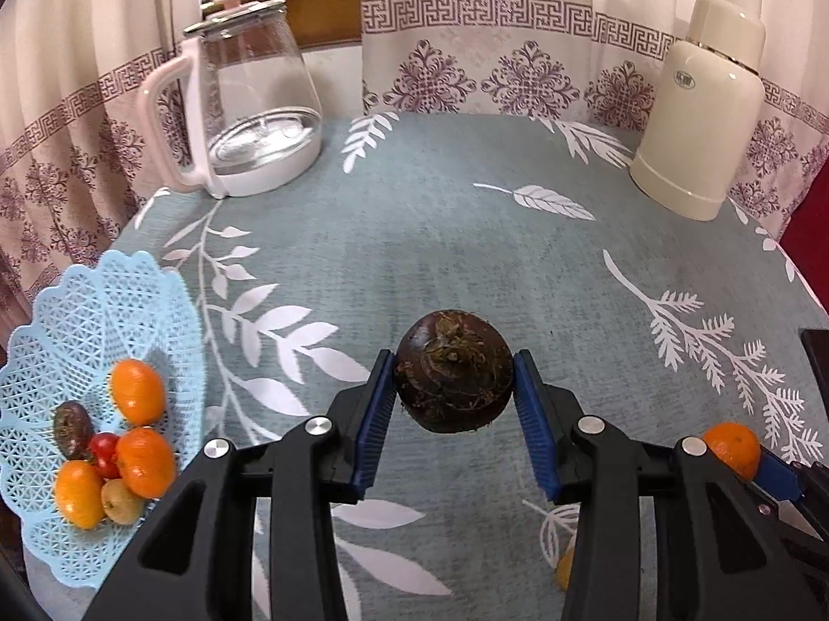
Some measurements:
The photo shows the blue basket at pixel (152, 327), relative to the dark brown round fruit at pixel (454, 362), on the left.
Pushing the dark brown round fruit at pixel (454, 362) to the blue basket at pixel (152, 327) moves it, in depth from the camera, farther
